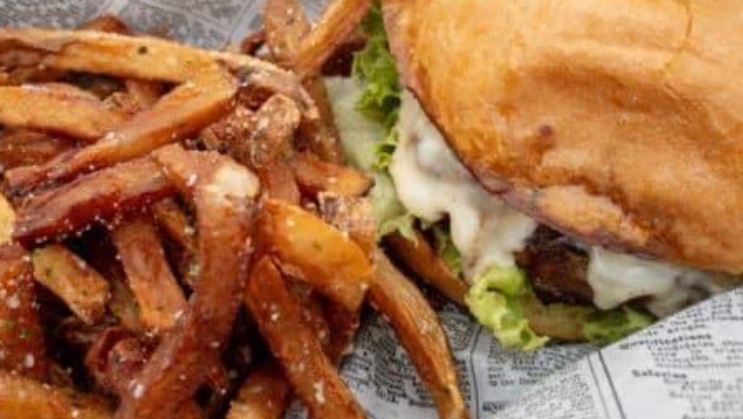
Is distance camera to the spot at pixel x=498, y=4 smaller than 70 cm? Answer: yes
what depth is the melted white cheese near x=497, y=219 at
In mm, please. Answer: 354 mm
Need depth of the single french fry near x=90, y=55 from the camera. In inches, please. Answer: 13.9 in
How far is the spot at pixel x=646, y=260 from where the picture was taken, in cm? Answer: 34.6 cm
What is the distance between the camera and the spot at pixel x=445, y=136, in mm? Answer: 355 mm
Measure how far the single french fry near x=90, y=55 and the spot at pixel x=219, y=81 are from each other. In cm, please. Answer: 3.8 cm
